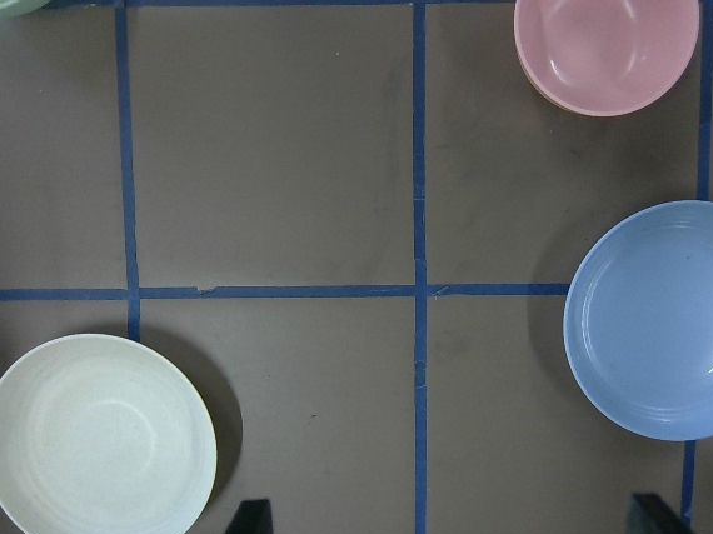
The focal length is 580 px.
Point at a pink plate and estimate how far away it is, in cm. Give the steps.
Pixel: (598, 56)
Opposite edges: (520, 58), (689, 58)
Apparent span = 689 - 520 = 169 px
True span ~ 12.4 cm
Distance = focal length * true span / apparent span = 580 * 12.4 / 169 = 42.6 cm
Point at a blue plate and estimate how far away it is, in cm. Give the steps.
Pixel: (682, 312)
Opposite edges: (682, 201), (682, 439)
Apparent span = 439 - 201 = 238 px
True span ~ 19.9 cm
Distance = focal length * true span / apparent span = 580 * 19.9 / 238 = 48.5 cm
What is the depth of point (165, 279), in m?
0.499
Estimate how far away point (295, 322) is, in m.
0.503
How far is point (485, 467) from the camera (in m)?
0.517
